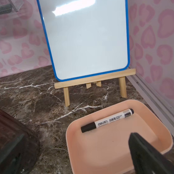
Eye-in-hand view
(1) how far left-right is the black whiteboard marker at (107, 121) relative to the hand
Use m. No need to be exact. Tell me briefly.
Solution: Approximately 0.08 m to the right.
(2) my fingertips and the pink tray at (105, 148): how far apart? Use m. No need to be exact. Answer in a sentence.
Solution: The gap is 0.18 m.
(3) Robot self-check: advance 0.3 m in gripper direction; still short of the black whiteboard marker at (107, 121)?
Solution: no
